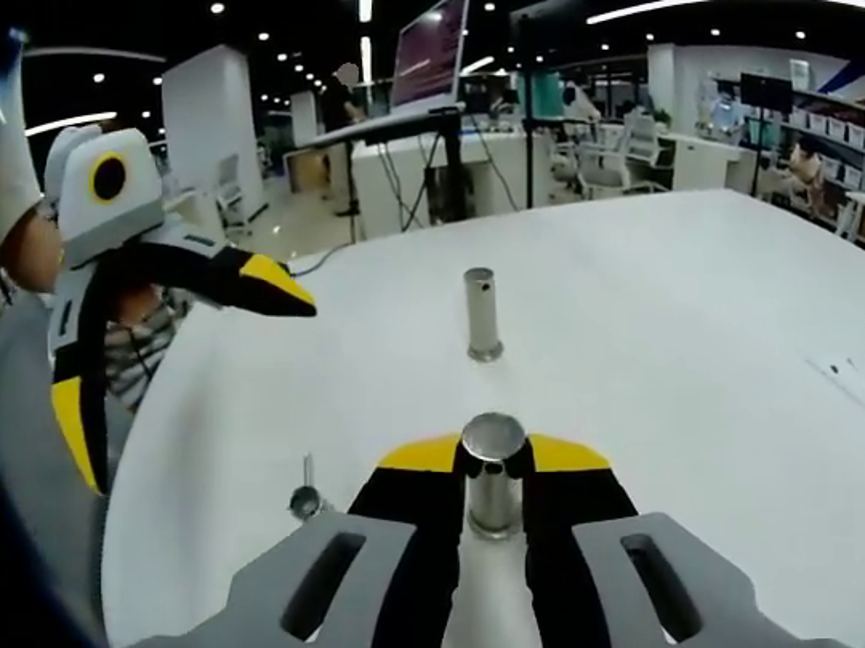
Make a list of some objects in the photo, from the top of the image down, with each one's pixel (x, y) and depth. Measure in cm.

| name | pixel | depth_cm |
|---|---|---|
| white office chair | [647, 159] | 314.4 |
| white desk | [700, 164] | 270.3 |
| white office chair | [607, 165] | 209.5 |
| white office chair | [229, 197] | 284.5 |
| white desk | [380, 215] | 185.0 |

